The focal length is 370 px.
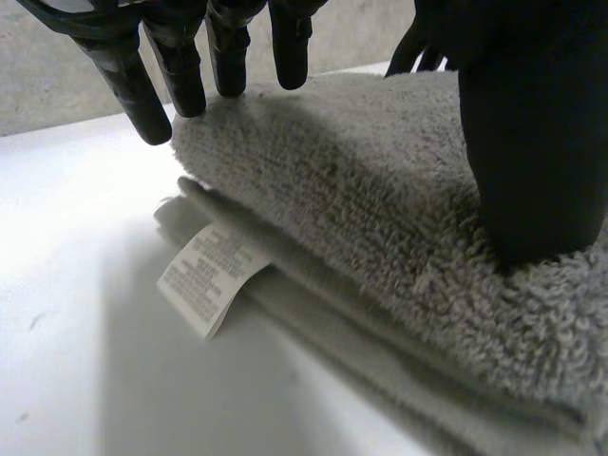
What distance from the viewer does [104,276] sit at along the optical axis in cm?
25.9

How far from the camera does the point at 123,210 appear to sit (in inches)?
13.04

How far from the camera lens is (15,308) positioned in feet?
0.788

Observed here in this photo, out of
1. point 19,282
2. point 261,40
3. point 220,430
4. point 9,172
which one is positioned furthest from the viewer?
point 261,40

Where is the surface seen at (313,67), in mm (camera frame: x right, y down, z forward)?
(18, -317, 721)

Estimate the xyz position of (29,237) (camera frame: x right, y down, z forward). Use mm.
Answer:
(-226, 6, 304)

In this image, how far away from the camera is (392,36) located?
30.63 inches

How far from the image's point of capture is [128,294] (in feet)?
0.804

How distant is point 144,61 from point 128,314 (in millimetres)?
494

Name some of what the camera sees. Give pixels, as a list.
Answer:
- white label [211, 277]

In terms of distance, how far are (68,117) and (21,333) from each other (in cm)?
45.0

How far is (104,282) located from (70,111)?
43.1 centimetres

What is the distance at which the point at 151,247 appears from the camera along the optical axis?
0.285 meters

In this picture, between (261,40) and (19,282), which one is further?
(261,40)

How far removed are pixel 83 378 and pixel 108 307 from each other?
4.9 centimetres

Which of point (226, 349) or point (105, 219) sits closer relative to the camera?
point (226, 349)

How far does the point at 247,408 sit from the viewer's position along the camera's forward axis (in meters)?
0.182

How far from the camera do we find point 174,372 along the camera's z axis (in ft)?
0.653
